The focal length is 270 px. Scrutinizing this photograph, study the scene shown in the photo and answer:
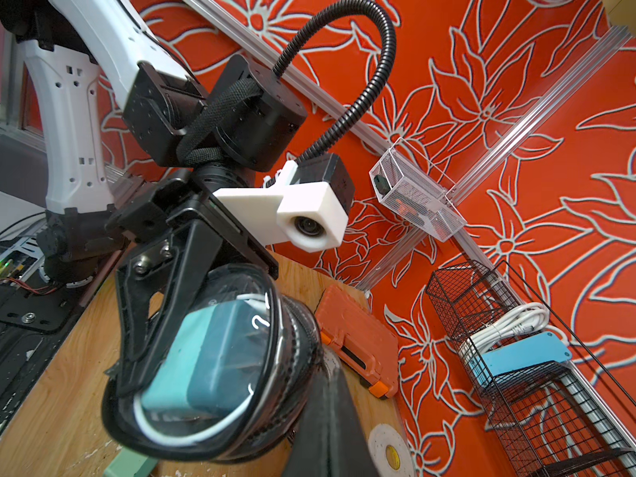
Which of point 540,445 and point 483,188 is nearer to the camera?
point 540,445

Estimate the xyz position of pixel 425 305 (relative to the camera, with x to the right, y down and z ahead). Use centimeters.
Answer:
(32.7, 19.0, 80.1)

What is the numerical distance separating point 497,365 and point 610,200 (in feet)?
1.285

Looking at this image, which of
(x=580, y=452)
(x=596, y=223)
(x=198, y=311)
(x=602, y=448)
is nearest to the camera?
(x=198, y=311)

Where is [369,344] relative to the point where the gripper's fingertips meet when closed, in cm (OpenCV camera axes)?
(13.6, 22.0, 62.9)

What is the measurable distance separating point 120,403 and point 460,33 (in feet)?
2.594

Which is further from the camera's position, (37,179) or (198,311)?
(37,179)

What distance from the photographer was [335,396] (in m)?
0.079

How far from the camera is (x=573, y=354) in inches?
18.83

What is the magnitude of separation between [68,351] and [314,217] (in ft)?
1.518

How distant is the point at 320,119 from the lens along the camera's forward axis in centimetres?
66.6

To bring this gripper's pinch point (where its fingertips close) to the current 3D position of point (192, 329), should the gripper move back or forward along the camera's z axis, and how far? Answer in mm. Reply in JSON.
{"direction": "forward", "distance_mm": 48}

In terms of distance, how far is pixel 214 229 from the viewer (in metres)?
0.170

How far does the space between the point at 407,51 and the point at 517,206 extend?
1.485 ft

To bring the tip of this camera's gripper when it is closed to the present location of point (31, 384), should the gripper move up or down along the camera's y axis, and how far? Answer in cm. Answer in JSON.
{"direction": "down", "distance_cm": 12.6}

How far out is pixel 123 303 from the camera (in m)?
0.159

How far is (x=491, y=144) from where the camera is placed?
2.450 ft

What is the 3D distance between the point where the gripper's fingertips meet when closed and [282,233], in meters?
0.109

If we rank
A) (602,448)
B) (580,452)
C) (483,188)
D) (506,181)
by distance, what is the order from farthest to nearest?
(483,188) → (506,181) → (580,452) → (602,448)

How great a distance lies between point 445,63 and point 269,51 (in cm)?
40.7

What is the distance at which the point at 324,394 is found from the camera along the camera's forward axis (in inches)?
3.22

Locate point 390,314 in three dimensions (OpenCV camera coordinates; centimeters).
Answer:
(24.9, 24.0, 90.7)

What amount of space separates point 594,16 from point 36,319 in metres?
1.207

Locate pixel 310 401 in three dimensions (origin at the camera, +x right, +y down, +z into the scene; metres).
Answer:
(-0.002, 0.045, 0.080)

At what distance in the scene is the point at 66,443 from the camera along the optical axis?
0.346 metres

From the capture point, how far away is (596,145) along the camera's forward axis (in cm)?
56.0
